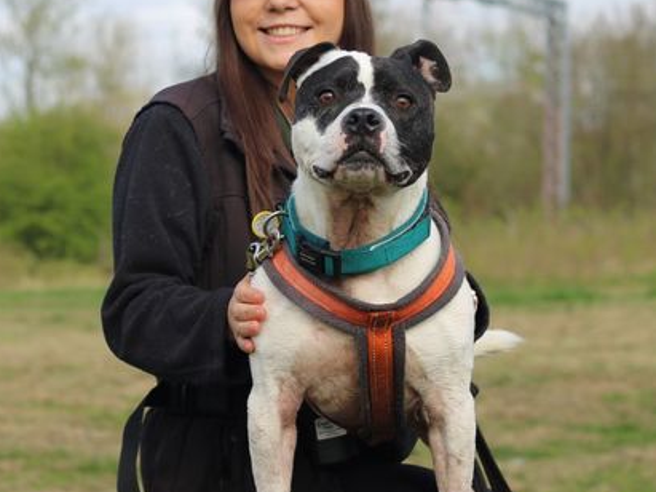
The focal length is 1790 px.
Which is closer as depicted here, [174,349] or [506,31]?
[174,349]

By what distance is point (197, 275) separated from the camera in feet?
12.5

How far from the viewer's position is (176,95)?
152 inches

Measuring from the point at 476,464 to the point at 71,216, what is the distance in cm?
4104

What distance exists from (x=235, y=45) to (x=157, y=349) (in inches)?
29.5

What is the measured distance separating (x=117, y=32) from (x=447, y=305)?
172ft

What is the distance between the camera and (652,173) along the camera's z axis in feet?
146

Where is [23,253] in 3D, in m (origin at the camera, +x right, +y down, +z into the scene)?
(-7.43, 0.17, 43.80)

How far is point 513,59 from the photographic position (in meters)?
45.6

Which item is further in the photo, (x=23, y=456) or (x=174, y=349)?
(x=23, y=456)

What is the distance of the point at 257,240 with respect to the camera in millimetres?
3719

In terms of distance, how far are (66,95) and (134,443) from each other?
163 ft

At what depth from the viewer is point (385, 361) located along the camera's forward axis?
316 cm

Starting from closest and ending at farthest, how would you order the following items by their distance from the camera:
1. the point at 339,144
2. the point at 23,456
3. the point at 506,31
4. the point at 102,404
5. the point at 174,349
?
1. the point at 339,144
2. the point at 174,349
3. the point at 23,456
4. the point at 102,404
5. the point at 506,31

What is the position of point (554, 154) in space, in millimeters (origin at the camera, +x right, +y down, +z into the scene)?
(5356, -2168, 42239)

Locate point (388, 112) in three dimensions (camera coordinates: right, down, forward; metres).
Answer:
(0.10, -0.23, 3.04)

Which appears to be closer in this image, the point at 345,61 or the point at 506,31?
the point at 345,61

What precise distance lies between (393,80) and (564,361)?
12.8 m

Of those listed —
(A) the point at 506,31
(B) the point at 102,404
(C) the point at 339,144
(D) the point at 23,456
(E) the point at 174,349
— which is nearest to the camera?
(C) the point at 339,144

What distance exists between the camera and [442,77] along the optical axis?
3.27 metres

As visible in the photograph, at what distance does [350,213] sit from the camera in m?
3.16

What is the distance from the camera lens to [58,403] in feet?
47.0

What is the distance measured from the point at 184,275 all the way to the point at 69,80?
5005 cm
